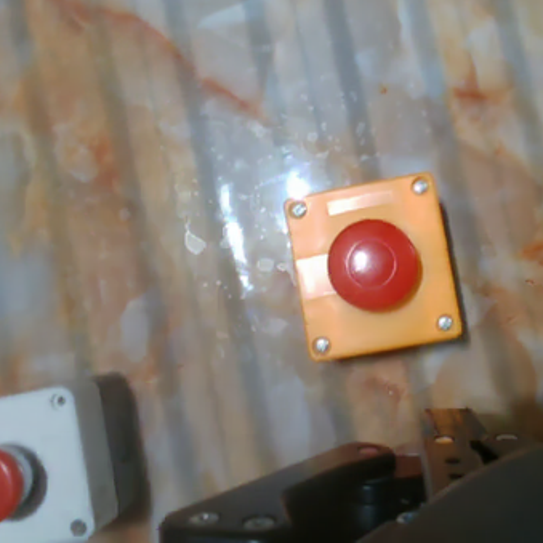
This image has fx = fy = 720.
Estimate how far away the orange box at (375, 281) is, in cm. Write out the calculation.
True size ≈ 7.8 cm
Endpoints: (358, 186), (388, 350)
Apparent size = sqrt((388 - 358)^2 + (350 - 186)^2) = 167 px
Distance = focal length * true size / apparent size = 720 * 7.8 / 167 = 33.6 cm
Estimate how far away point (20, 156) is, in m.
0.422
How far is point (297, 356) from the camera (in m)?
0.402
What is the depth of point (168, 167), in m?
0.414
